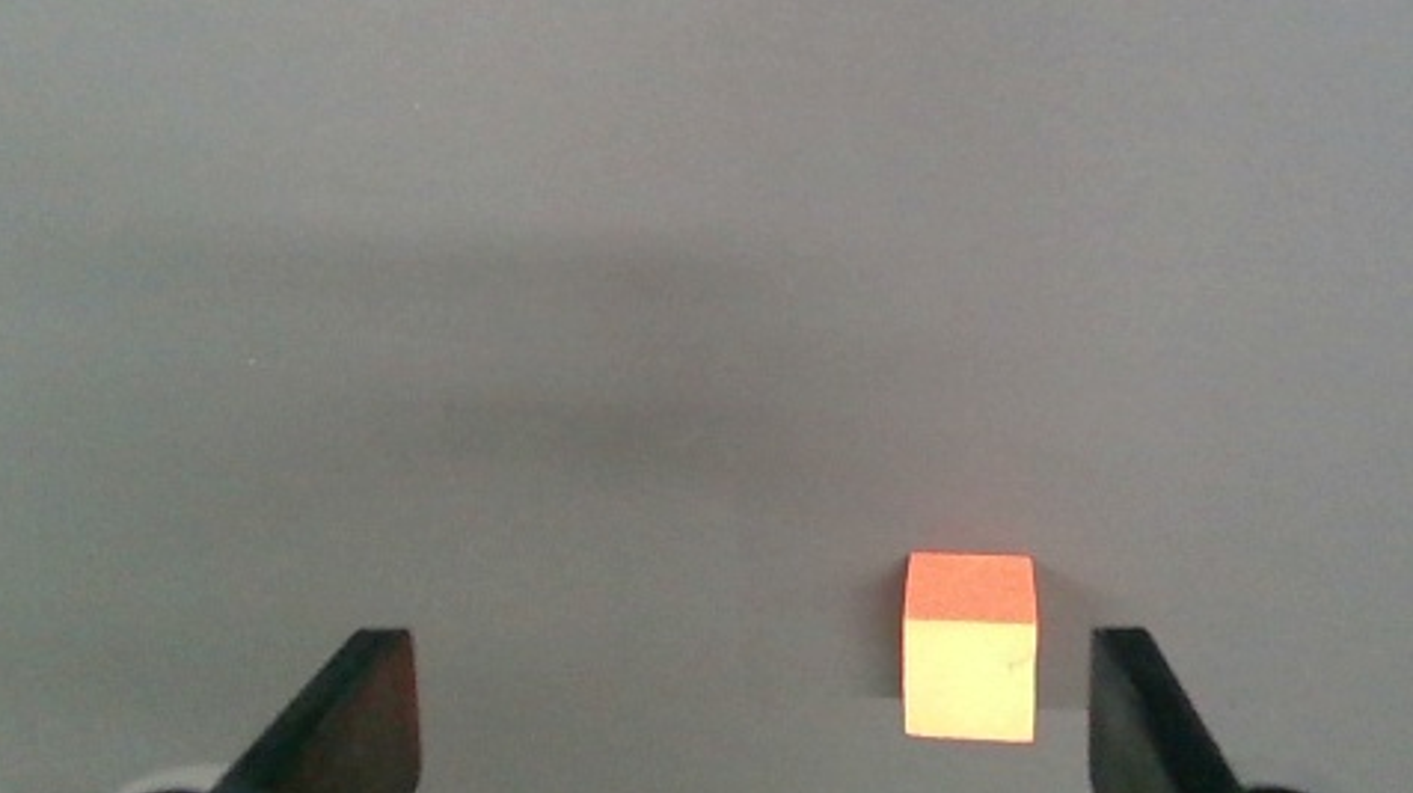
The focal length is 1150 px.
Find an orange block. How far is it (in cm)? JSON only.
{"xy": [966, 601], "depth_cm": 54.2}
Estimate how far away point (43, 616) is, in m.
0.66
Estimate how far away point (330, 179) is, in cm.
56.9
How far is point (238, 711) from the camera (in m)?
0.66
